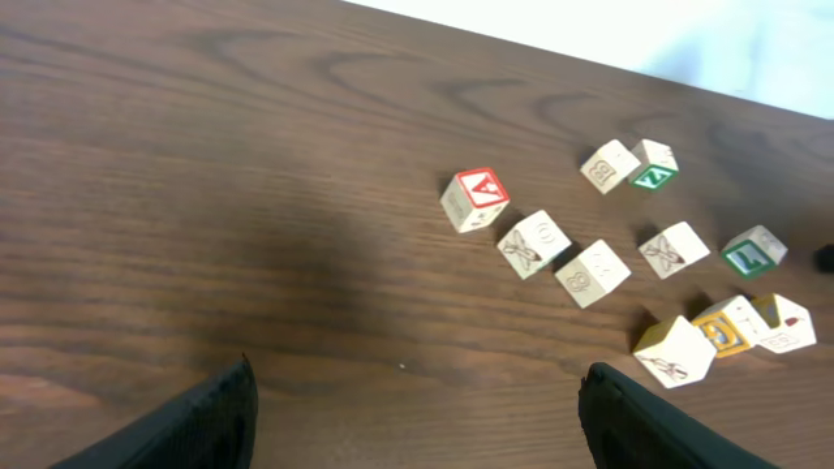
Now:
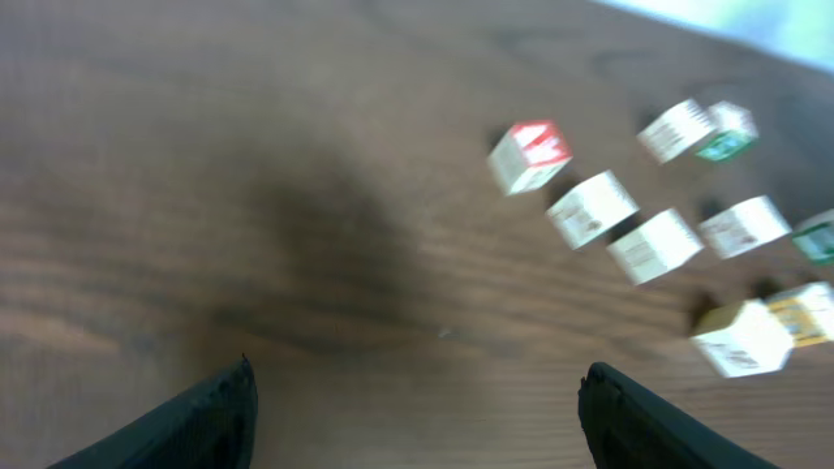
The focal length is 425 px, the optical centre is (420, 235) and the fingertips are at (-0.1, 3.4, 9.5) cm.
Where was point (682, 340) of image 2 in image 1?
[625, 357]
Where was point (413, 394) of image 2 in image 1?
[376, 425]
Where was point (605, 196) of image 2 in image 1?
[542, 232]
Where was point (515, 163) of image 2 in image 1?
[461, 207]
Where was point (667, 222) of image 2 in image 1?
[601, 250]
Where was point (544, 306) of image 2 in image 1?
[495, 335]
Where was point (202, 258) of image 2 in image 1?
[176, 312]
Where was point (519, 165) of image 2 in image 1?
[465, 208]
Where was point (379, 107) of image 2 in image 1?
[337, 163]
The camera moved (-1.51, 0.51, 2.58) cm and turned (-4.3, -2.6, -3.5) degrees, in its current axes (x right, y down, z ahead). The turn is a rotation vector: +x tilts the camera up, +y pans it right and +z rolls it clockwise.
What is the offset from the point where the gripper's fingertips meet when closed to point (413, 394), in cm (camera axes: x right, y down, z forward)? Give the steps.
Same point in image 1: (376, 425)
Lens distortion: small
With the camera's turn undone = (376, 425) rotated by (4.3, 2.6, 3.5) degrees = (386, 385)
Disparity in x = 386 − 413 = -27 px
Pixels from centre = 386 − 420 = -34 px
Depth = (focal length × move right − pixels from centre × move ahead) / disparity = (425 × (-1.51) − (-34) × 2.58) / (-27) = (-641.75 − (-87.72)) / (-27) = -554.03 / (-27) = 20.5 cm
Right of the camera = (x − centre x) × depth / focal length = (413 − 420) × 20.5 / 425 = -0.3 cm
Down from the camera = (y − centre y) × depth / focal length = (394 − 235) × 20.5 / 425 = 7.7 cm
From the fingertips = (right, down, depth) − fingertips = (-0.3, 7.7, 20.5) − (-0.1, 3.4, 9.5) = (-0.2, 4.3, 11.0) cm
Between the fingers? no
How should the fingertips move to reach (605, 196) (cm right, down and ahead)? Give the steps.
Same point in image 1: (542, 232)
Lens distortion: small
With the camera's turn undone = (542, 232) rotated by (4.3, 2.6, 3.5) degrees = (564, 208)
Disparity in x = 564 − 605 = -41 px
Pixels from centre = 564 − 420 = 144 px
Depth = (focal length × move right − pixels from centre × move ahead) / disparity = (425 × (-1.51) − 144 × 2.58) / (-41) = (-641.75 − 371.52) / (-41) = -1013.27 / (-41) = 24.7 cm
Right of the camera = (x − centre x) × depth / focal length = (605 − 420) × 24.7 / 425 = 10.8 cm
Down from the camera = (y − centre y) × depth / focal length = (196 − 235) × 24.7 / 425 = -2.3 cm
From the fingertips = (right, down, depth) − fingertips = (10.8, -2.3, 24.7) − (-0.1, 3.4, 9.5) = (10.9, -5.7, 15.2) cm
Between the fingers? no
